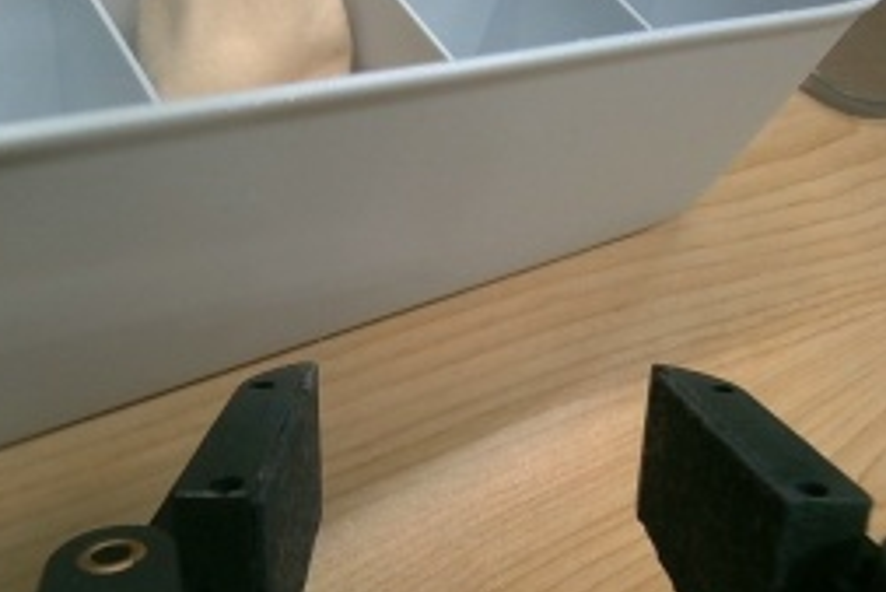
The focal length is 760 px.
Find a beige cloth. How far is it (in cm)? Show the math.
Location: (243, 22)
Endpoints: (138, 29), (348, 29)
Size in pixels = 348 - 138 = 210 px
Actual size ≈ 4.4 cm
Depth = focal length · actual size / size in pixels = 760 · 4.4 / 210 = 15.9 cm
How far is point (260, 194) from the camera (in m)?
0.115
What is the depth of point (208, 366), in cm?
15.7
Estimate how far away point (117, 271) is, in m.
0.114
